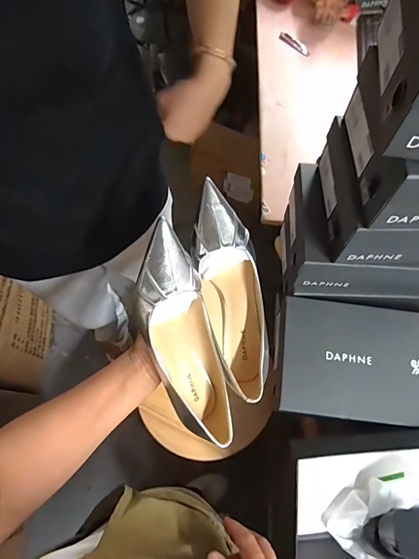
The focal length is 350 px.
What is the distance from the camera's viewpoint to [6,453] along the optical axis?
33.9 centimetres

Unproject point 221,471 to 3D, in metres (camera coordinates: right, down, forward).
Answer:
(0.040, 0.609, 1.116)

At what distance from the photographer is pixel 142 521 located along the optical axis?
374 mm

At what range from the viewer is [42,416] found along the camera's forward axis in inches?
14.64

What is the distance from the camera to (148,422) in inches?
26.67

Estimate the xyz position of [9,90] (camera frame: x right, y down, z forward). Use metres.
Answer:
(-0.208, -0.197, 0.384)

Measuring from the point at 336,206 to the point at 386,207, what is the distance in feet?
0.40

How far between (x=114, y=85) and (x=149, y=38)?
2.09m

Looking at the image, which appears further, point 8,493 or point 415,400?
point 415,400

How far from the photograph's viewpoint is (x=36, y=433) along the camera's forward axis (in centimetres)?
36.0

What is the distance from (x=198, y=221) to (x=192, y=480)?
3.257 ft

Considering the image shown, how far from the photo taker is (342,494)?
504 millimetres

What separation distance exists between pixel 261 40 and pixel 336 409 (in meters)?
0.94

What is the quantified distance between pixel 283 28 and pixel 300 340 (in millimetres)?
881

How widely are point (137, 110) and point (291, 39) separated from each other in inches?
27.98

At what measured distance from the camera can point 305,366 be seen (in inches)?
21.03

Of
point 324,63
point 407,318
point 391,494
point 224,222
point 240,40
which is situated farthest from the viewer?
point 240,40

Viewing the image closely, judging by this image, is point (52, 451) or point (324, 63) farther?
point (324, 63)

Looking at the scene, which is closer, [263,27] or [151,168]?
[151,168]

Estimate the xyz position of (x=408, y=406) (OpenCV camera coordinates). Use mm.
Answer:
(294, 187, 507)

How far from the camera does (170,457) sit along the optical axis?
3.647ft

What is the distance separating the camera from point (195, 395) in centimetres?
43.1

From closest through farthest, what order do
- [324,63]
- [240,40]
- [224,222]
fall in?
[224,222], [324,63], [240,40]
